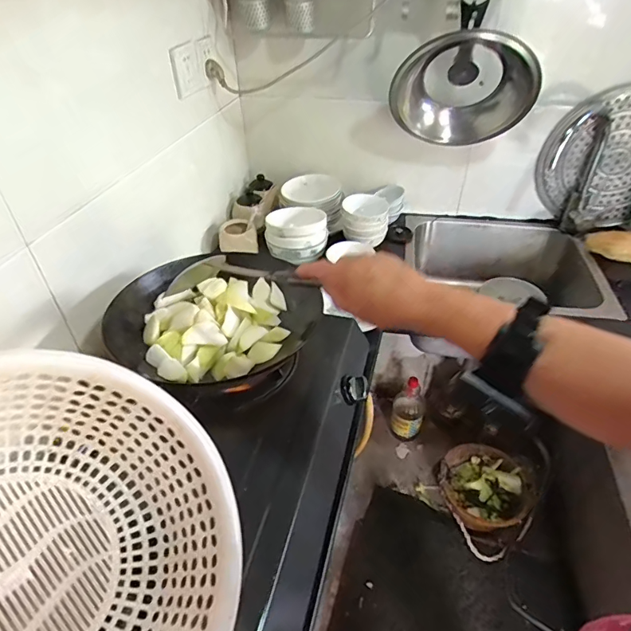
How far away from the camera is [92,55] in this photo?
1.007m

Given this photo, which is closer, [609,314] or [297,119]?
[609,314]

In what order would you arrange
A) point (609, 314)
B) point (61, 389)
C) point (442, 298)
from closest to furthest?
1. point (61, 389)
2. point (442, 298)
3. point (609, 314)

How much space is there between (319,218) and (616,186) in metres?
0.821

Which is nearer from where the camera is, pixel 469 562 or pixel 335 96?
pixel 335 96

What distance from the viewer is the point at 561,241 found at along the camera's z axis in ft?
4.252

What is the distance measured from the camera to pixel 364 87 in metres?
1.080

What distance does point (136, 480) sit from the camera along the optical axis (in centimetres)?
37.6

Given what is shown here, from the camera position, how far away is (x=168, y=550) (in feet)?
1.172

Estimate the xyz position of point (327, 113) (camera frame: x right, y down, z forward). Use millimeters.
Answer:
(32, -522, 1173)

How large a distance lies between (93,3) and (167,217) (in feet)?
1.549

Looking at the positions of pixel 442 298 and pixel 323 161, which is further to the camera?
pixel 323 161

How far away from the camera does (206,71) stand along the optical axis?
3.301 feet

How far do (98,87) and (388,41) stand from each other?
683 millimetres

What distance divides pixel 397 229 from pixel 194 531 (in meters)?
1.028

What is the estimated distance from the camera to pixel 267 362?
0.703 m

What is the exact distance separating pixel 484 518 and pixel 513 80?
3.935 feet

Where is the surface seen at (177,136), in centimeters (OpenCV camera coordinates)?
(-34.0, -44.0, 111.7)

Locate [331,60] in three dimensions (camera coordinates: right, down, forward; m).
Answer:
(0.038, -0.596, 1.063)

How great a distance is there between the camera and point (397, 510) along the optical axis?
1436 mm

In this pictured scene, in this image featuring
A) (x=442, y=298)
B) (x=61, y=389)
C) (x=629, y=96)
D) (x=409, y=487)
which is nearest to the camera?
(x=61, y=389)

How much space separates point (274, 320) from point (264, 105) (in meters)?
0.724

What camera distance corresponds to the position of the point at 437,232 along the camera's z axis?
134.7 centimetres
